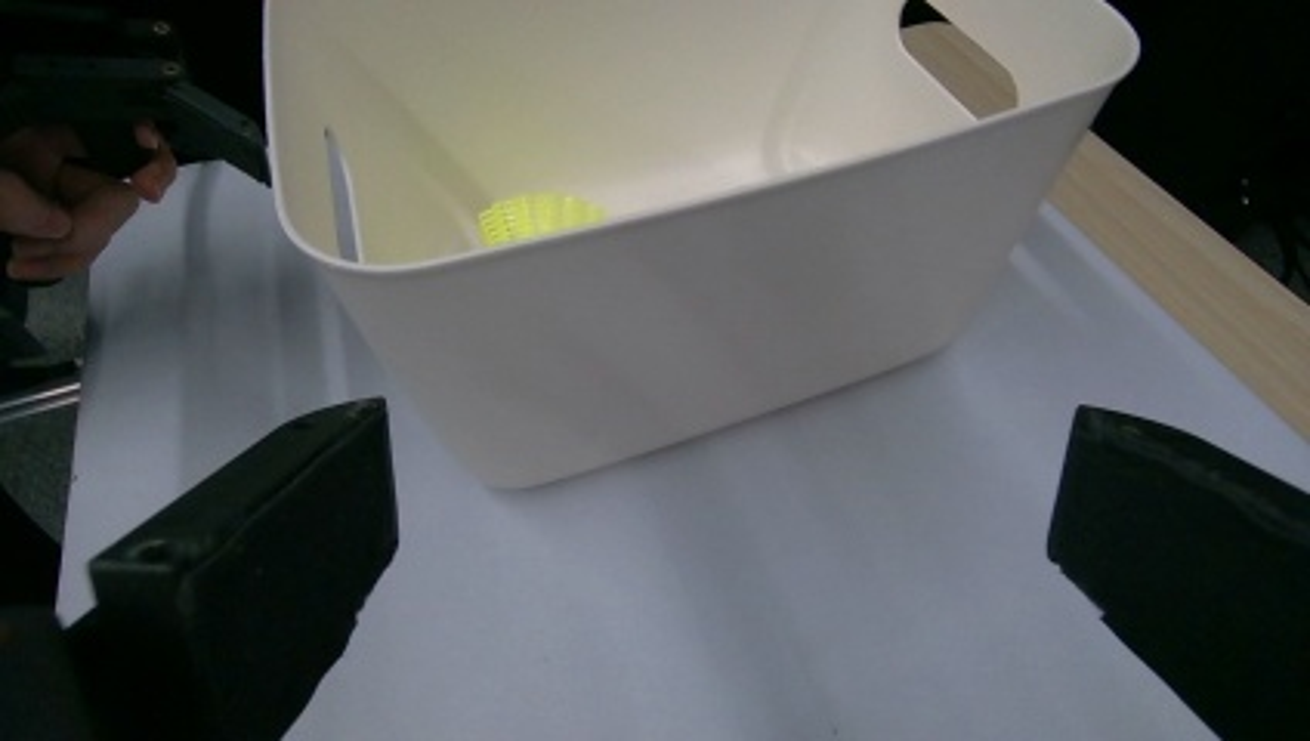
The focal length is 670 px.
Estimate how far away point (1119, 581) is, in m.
0.076
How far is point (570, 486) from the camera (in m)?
0.285
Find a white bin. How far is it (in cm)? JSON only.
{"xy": [820, 205], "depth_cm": 18.1}
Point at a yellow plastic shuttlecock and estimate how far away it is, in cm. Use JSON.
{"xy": [532, 214], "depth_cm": 29.5}
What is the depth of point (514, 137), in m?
0.336
